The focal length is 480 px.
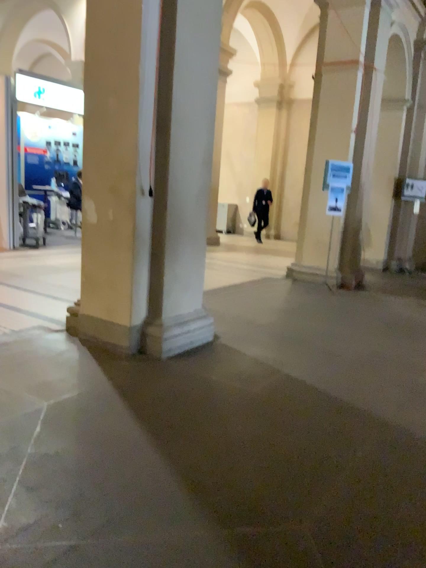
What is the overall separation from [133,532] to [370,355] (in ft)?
9.33

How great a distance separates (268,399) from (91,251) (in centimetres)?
181

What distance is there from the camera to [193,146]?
363 centimetres

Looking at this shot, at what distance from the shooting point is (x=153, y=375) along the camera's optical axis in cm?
327

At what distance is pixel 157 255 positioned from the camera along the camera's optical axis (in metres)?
3.60

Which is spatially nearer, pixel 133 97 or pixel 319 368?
pixel 133 97

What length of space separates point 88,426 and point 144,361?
3.40ft

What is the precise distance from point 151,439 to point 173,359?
1222mm

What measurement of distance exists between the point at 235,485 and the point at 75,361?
69.4 inches

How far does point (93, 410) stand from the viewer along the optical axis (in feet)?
8.82

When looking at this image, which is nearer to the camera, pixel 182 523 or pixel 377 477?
pixel 182 523

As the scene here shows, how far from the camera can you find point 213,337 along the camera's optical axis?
13.7 ft

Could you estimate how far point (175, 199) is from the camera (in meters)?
3.64

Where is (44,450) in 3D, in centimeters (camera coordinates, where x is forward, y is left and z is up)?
(226, 81, -80)

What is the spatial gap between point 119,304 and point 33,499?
1.84 meters

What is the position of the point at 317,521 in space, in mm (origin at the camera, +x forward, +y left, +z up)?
(1895, -412, -954)

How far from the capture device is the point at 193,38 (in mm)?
3461

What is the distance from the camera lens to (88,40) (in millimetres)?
3473

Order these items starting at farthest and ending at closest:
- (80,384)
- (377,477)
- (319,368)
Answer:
1. (319,368)
2. (80,384)
3. (377,477)

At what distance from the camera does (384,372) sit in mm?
3648

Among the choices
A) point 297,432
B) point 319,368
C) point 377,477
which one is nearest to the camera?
point 377,477

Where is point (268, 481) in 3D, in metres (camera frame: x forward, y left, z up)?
(2.13, -0.24, -0.89)
